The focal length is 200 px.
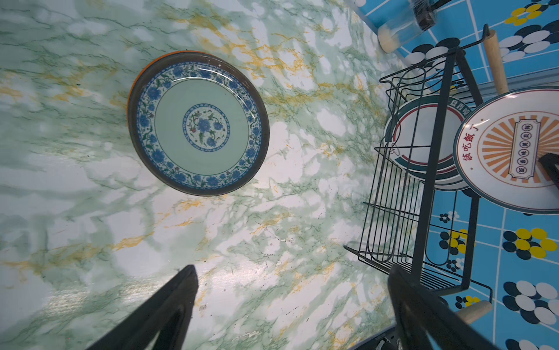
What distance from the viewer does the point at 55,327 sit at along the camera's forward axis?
0.188 meters

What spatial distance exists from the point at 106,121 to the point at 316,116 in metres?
0.302

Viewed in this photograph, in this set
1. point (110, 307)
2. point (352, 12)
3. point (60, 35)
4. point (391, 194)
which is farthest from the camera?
point (391, 194)

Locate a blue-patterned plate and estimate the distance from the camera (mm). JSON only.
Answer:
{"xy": [197, 124], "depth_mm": 229}

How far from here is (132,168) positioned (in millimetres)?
217

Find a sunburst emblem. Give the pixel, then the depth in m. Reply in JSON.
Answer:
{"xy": [507, 152], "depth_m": 0.347}

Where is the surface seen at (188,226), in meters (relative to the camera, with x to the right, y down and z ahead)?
(-0.129, 0.075, 0.251)

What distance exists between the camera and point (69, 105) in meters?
0.188

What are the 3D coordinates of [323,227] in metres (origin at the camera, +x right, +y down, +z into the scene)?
(0.071, 0.120, 0.399)

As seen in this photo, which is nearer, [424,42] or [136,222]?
[136,222]

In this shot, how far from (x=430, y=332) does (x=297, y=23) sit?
39.7 cm

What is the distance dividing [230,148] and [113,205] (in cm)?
13.5

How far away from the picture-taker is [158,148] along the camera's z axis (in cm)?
20.2

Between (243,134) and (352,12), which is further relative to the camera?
(352,12)

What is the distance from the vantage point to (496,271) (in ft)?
1.982

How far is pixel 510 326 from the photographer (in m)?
0.564

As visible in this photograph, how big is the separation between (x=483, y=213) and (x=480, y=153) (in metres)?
0.437

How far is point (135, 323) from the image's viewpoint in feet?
0.202

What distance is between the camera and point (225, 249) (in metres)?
0.279
